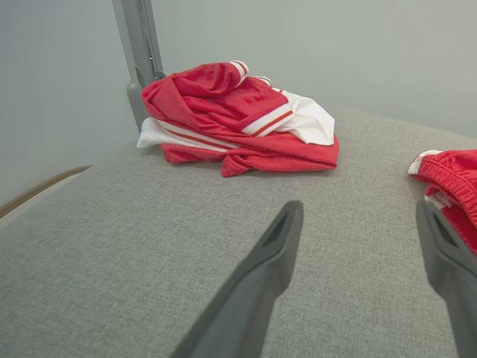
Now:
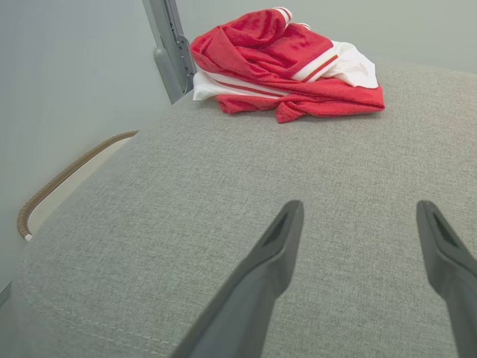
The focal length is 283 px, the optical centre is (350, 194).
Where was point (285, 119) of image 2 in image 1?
[229, 173]
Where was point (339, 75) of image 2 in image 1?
[292, 130]
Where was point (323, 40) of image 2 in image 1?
[278, 96]
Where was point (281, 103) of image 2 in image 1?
[227, 157]
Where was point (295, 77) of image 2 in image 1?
[245, 130]
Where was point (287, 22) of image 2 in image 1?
[243, 76]
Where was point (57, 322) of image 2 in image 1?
out of view
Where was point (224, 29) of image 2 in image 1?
[174, 79]
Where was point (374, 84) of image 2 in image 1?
[329, 141]
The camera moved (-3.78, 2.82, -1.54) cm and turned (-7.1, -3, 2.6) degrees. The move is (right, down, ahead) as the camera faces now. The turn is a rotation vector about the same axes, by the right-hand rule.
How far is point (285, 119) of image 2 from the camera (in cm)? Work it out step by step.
In image 1: (229, 173)
Lens distortion: small
Without the rotation = (229, 173) rotated by (7.1, 3, -2.6) degrees = (243, 143)
Disparity in x = 243 - 285 = -42 px
Pixels from centre = 243 - 350 = -107 px
Depth = (focal length × move right - pixels from centre × move ahead) / disparity = (283 × (-3.78) - (-107) × (-1.54)) / (-42) = (-1069.74 - 164.78) / (-42) = -1234.52 / (-42) = 29.4 cm
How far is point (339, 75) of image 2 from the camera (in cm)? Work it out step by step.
In image 1: (292, 130)
Lens distortion: small
Without the rotation = (292, 130) rotated by (7.1, 3, -2.6) degrees = (302, 95)
Disparity in x = 302 - 339 = -37 px
Pixels from centre = 302 - 350 = -48 px
Depth = (focal length × move right - pixels from centre × move ahead) / disparity = (283 × (-3.78) - (-48) × (-1.54)) / (-37) = (-1069.74 - 73.92) / (-37) = -1143.66 / (-37) = 30.9 cm
